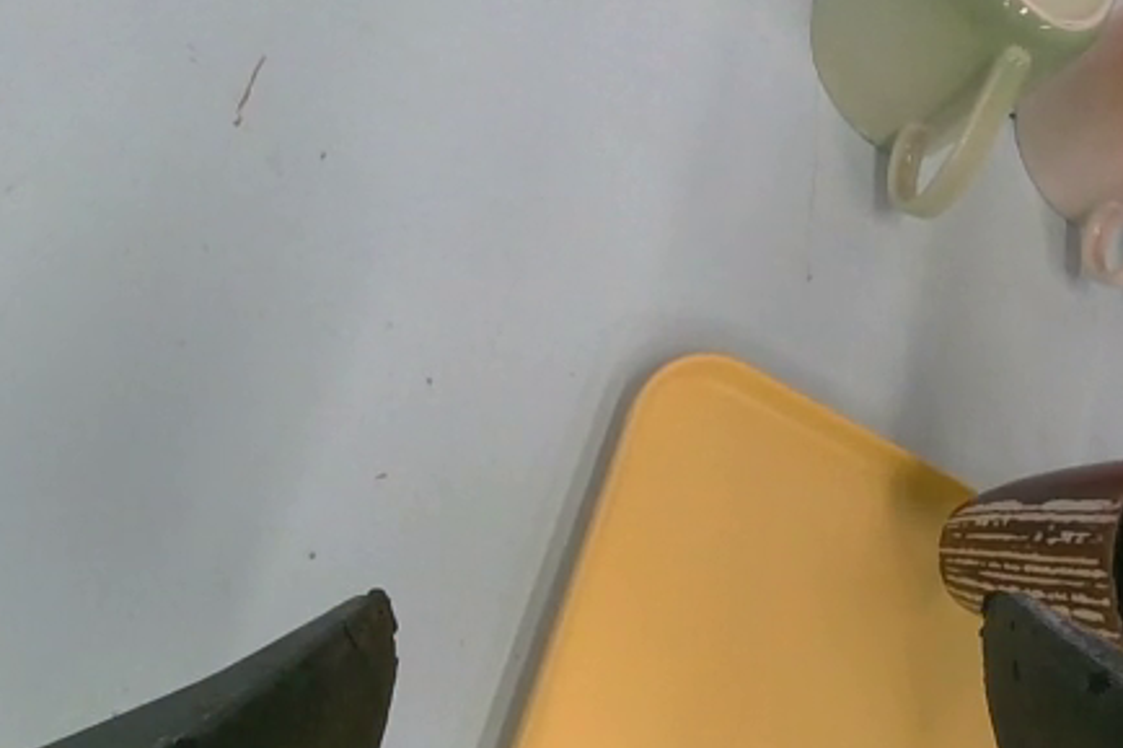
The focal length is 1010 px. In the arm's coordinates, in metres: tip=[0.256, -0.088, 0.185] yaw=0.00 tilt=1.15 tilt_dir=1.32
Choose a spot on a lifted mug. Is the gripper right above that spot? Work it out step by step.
Lifted mug: at (1103, 552)
Where the gripper would land: (411, 660)
Gap right in the picture: about 0.169 m
Gap up in the picture: about 0.027 m
Picture right, in the arm's axes = (cos(yaw), sin(yaw)) = (cos(0.00), sin(0.00)) = (1.000, 0.000)
Picture up, in the arm's axes = (-sin(yaw), cos(yaw)) = (0.000, 1.000)
Move = gap right * picture right + gap up * picture up = 0.169 * (1.000, 0.000) + 0.027 * (0.000, 1.000) = (0.169, 0.027) m
Target = tip + move = (0.256, -0.088) + (0.169, 0.027) = (0.425, -0.061) m
Distance to move = sqrt(0.169^2 + 0.027^2) = 0.171 m
Lined up (within 0.02 m)? 0.171 >= 0.02, so no
